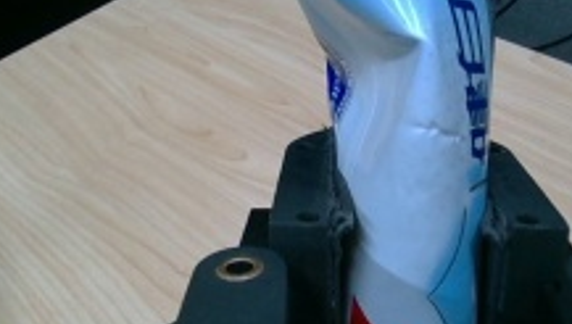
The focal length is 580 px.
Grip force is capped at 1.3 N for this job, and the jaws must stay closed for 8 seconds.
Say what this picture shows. A black gripper holds a crumpled, mostly white tube with blue lettering above a light wood-grain surface.
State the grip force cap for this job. The grip force is capped at 1.3 N.
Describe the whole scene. A shiny, dented packet or tube in white and blue sits between two black jaws, with a bit of red near its bottom. Behind it is a pale wood-grain tabletop, with dark areas in the upper corners.
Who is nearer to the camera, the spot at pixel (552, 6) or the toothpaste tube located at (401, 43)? That's the toothpaste tube located at (401, 43).
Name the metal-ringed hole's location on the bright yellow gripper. The gripper is black, not yellow; the hole is at its lower left.
